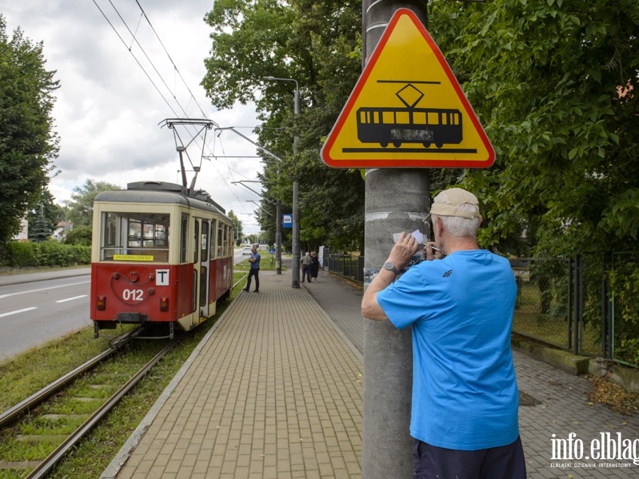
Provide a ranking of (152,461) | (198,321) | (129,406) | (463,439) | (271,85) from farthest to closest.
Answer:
(271,85) → (198,321) → (129,406) → (152,461) → (463,439)

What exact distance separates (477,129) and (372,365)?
1169 millimetres

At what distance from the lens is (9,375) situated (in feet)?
22.9

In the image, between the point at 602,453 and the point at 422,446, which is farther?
the point at 602,453

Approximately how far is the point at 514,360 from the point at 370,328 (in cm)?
679

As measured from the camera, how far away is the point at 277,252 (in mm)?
29350

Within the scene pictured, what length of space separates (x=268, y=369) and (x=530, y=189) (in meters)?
4.37

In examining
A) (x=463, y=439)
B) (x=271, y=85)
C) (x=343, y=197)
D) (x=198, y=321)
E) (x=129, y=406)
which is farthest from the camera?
(x=271, y=85)

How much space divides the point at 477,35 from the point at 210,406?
4877mm

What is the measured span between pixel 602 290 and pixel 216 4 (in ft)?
76.4

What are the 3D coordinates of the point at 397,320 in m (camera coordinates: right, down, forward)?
(0.29, 0.30, 1.88)

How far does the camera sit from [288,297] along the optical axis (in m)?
17.9

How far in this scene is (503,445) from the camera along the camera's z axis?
1.89 meters

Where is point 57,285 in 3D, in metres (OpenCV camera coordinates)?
(-11.43, 2.03, 21.86)

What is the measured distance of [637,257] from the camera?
20.9ft

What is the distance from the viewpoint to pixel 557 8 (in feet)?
14.0

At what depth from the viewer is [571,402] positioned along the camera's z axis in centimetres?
591

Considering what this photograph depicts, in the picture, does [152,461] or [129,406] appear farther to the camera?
[129,406]

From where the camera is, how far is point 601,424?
204 inches

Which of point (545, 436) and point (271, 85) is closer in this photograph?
point (545, 436)

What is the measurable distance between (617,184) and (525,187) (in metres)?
1.13

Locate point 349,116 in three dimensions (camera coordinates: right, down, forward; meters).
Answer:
(0.13, -0.56, 2.28)

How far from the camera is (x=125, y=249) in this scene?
8.63 meters
